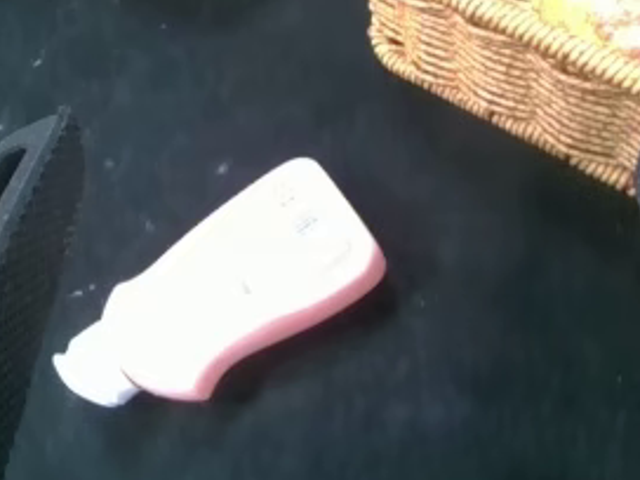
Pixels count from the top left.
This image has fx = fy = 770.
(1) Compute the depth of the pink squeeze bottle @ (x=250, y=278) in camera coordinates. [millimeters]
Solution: 254 millimeters
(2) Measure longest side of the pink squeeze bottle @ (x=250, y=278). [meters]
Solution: 0.11 meters
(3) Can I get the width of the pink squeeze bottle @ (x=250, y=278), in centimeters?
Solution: 5 centimeters
